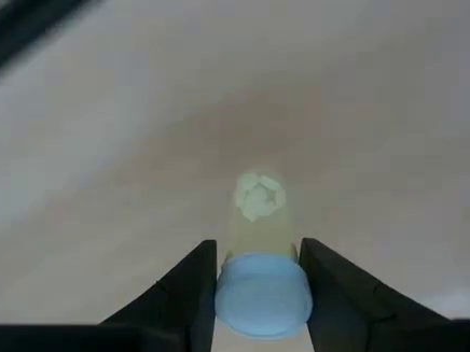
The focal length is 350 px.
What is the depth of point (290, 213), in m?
0.162
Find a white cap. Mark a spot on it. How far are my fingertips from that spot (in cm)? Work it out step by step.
Where the fingertips would meet: at (254, 255), depth ≈ 10.9 cm
White cap: at (264, 303), depth ≈ 8.8 cm
Ahead = object depth − fingertip depth = 8.8 − 10.9 = -2.1 cm
Right of the fingertips ≈ 0.0 cm
Down from the fingertips ≈ 0.8 cm
Distance = √(ahead² + right² + down²) = √((-2.1)² + 0.0² + 0.8²) = 2.2 cm
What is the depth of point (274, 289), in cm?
8.7
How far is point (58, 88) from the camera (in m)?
0.145
